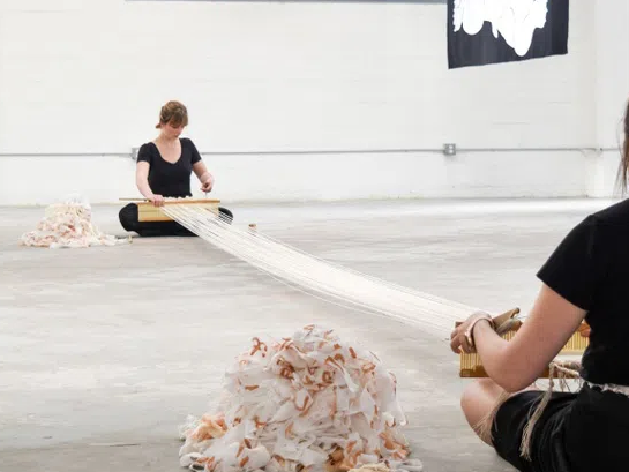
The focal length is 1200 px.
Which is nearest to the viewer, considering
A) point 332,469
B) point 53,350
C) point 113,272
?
point 332,469

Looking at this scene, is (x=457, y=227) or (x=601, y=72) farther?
(x=601, y=72)

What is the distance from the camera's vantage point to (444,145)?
14.2 meters

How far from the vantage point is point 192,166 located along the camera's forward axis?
28.4ft

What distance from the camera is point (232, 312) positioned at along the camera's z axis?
16.6 feet

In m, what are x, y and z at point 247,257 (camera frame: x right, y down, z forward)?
(-0.34, 0.11, 6.22)

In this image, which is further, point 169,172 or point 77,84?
point 77,84

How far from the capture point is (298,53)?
14.0 m

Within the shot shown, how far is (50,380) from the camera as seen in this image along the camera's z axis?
12.0 feet

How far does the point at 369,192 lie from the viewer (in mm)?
14189

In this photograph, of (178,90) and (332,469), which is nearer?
(332,469)

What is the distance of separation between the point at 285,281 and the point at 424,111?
27.5ft

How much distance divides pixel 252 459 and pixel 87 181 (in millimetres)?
11365

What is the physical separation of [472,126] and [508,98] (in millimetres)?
553

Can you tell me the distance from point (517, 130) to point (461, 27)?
17.8 ft

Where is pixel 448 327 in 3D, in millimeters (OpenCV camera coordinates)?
(330, 225, 2953)

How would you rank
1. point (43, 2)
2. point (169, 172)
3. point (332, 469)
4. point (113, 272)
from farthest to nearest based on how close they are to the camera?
point (43, 2) → point (169, 172) → point (113, 272) → point (332, 469)

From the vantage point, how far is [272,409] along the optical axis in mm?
2629

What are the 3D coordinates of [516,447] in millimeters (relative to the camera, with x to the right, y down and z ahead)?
(408, 427, 2416)

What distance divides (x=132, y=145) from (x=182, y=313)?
8.84 meters

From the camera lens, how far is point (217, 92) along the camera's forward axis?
13.8m

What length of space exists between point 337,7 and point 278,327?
9.86 m

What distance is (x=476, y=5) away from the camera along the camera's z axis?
8920 mm
